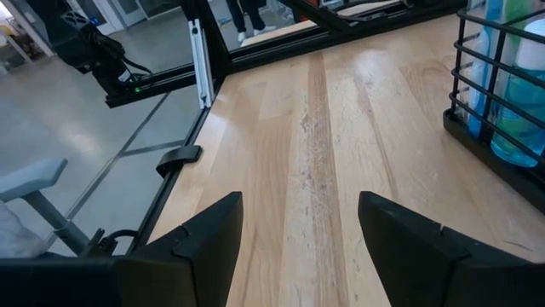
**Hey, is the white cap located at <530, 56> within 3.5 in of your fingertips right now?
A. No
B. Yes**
A.

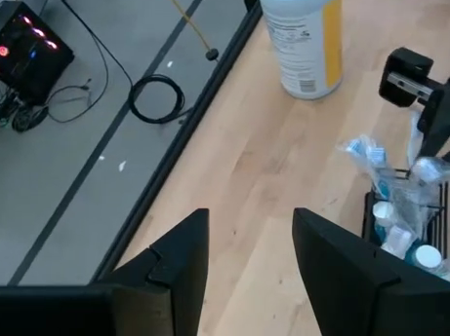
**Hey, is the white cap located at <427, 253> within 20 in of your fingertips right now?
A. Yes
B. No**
A.

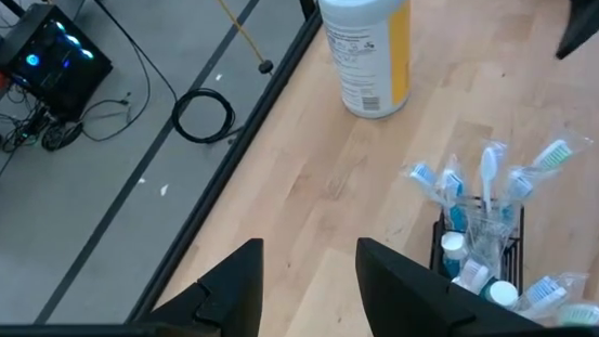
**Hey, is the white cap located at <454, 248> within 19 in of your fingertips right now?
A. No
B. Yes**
B.

